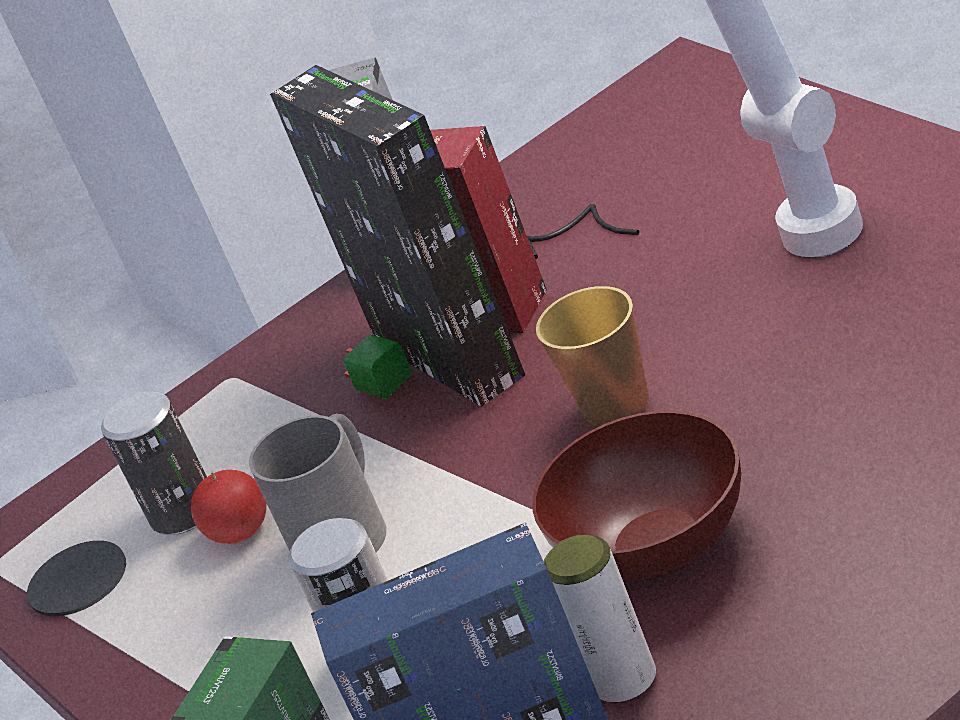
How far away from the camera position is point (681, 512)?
2094mm

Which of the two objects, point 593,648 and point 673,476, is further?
point 673,476

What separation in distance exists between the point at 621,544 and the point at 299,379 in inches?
18.91

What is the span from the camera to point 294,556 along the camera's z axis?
6.607ft

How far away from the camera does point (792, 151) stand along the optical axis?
2.278 metres

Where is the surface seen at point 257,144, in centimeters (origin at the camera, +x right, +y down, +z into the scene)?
(-30.1, -29.1, 342.5)

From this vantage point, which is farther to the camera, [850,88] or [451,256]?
[850,88]

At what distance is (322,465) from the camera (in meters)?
2.121

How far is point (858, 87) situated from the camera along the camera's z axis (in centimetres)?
377.8

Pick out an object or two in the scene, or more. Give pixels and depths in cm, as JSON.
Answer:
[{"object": "cup", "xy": [597, 352], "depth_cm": 216.6}, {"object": "mug", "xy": [315, 476], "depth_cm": 212.2}]

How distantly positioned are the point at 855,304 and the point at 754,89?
0.211 meters

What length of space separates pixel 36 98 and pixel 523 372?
99.53 inches

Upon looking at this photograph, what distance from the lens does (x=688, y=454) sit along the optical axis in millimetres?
2105

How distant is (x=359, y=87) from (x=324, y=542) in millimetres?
449

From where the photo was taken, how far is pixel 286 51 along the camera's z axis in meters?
3.405

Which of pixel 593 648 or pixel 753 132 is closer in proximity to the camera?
pixel 593 648

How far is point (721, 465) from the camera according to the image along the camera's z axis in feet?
6.812

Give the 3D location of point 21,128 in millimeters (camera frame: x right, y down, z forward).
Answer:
(-828, -418, 4574)
